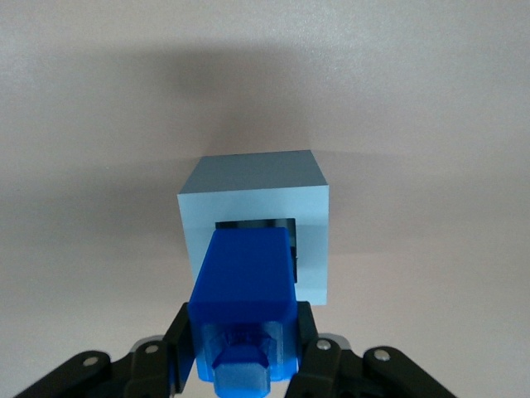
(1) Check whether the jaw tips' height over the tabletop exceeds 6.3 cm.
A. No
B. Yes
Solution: B. Yes
